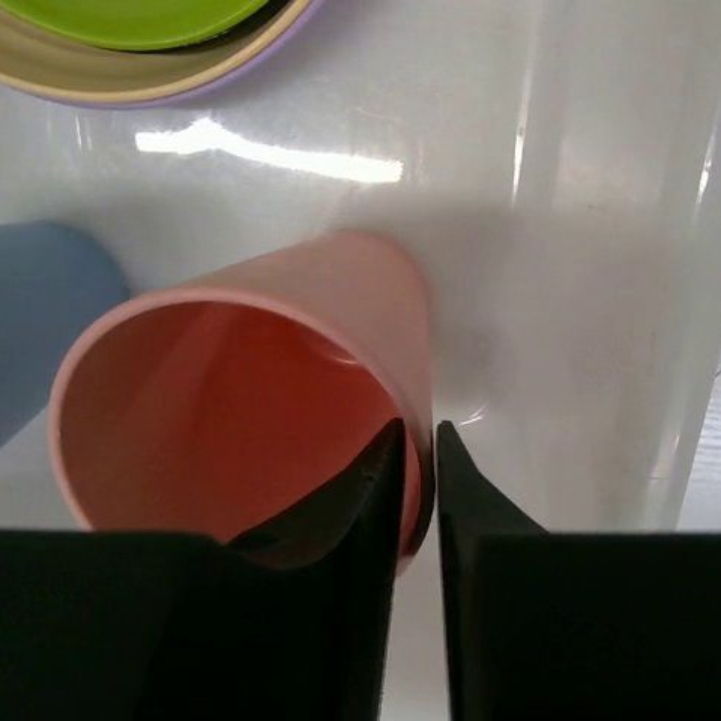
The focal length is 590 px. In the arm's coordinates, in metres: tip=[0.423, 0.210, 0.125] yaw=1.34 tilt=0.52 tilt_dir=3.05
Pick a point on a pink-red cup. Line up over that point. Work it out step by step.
Pink-red cup: pixel (235, 391)
Going straight down, the gripper lands at: (419, 431)
Offset right in the image ≈ -0.067 m
Offset up in the image ≈ -0.009 m, ignoring height (the point only appears above the landing spot because of the viewpoint)
Image right, in the arm's axes = (cos(yaw), sin(yaw)) = (cos(1.34), sin(1.34)) = (0.229, 0.973)
Image up, in the arm's axes = (-sin(yaw), cos(yaw)) = (-0.973, 0.229)
Move = offset right × image right + offset up × image up = -0.067 × (0.229, 0.973) + (-0.009) × (-0.973, 0.229) = (-0.007, -0.067) m
Goal = tip + move = (0.423, 0.210) + (-0.007, -0.067) = (0.416, 0.143) m
Length of the move = √((-0.007)² + (-0.067)²) = 0.067 m
Lined up already (within 0.02 m)? 0.067 ≥ 0.02, so no
